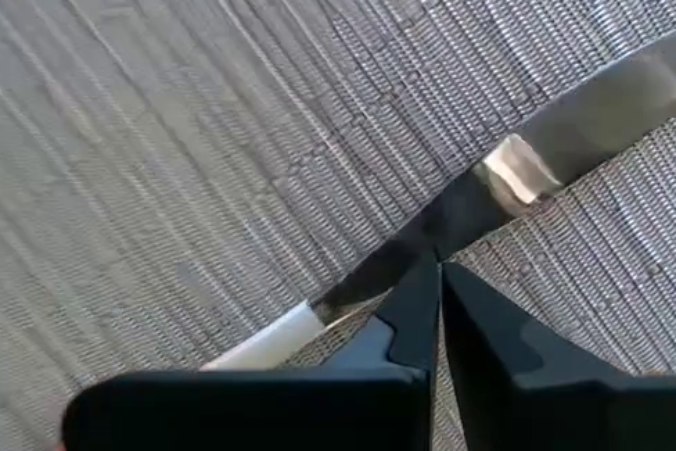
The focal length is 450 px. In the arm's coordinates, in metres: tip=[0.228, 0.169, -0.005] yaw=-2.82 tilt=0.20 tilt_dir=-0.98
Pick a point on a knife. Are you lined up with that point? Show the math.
Knife: at (636, 77)
Going straight down, the gripper lands at: (440, 262)
Offset right in the picture ~ 0.046 m
Offset up in the picture ~ 0.048 m
Picture right, in the arm's axes = (cos(yaw), sin(yaw)) = (cos(-2.82), sin(-2.82)) = (-0.949, -0.316)
Picture up, in the arm's axes = (-sin(yaw), cos(yaw)) = (0.316, -0.949)
Move = offset right * picture right + offset up * picture up = 0.046 * (-0.949, -0.316) + 0.048 * (0.316, -0.949) = (-0.028, -0.060) m
Target = tip + move = (0.228, 0.169) + (-0.028, -0.060) = (0.200, 0.109) m
Distance to move = sqrt((-0.028)**2 + (-0.060)**2) = 0.066 m
Lined up (within 0.02 m)? 0.066 >= 0.02, so no
